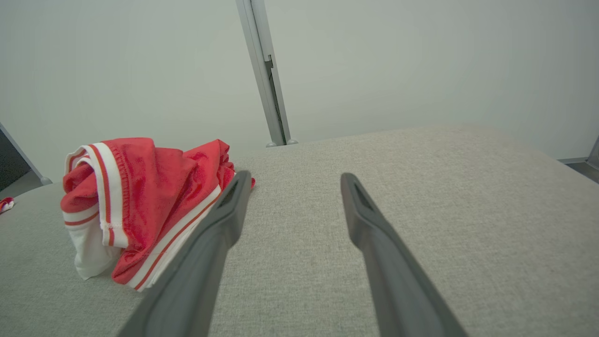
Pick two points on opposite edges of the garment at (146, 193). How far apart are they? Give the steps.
Actual size ~ 13.6 cm
Opposite edges: (145, 287), (148, 138)
Size in the image = sqrt((148 - 145)**2 + (287 - 138)**2) = 149 px
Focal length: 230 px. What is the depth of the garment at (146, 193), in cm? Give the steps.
Distance from the camera = focal length * actual size / size in the image = 230 * 13.6 / 149 = 21.0 cm
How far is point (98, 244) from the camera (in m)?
0.204
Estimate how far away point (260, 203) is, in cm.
28.5
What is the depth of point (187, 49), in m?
0.618
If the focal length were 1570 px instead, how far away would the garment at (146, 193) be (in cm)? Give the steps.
Distance from the camera = focal length * actual size / size in the image = 1570 * 13.6 / 149 = 143.3 cm
